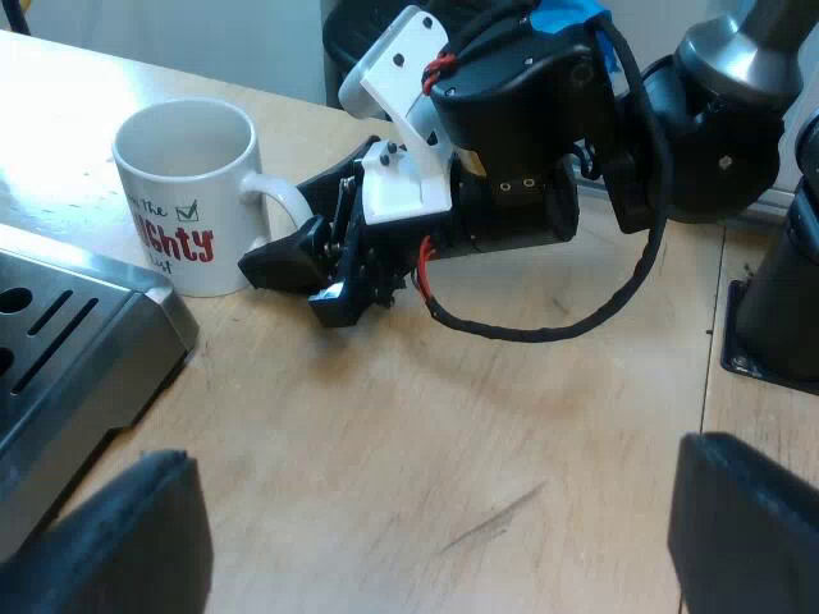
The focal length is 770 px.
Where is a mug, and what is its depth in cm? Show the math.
Location: (179, 192)
Endpoints: (180, 96), (202, 296)
Apparent size = sqrt((202 - 180)^2 + (296 - 96)^2) = 201 px
True size: about 12.1 cm
Distance = focal length * true size / apparent size = 770 * 12.1 / 201 = 46.4 cm
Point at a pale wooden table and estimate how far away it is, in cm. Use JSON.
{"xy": [422, 448], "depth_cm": 42.3}
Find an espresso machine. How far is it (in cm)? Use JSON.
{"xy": [90, 358], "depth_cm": 38.3}
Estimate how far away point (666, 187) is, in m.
0.334
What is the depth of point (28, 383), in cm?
37.4
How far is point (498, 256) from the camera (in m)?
0.529
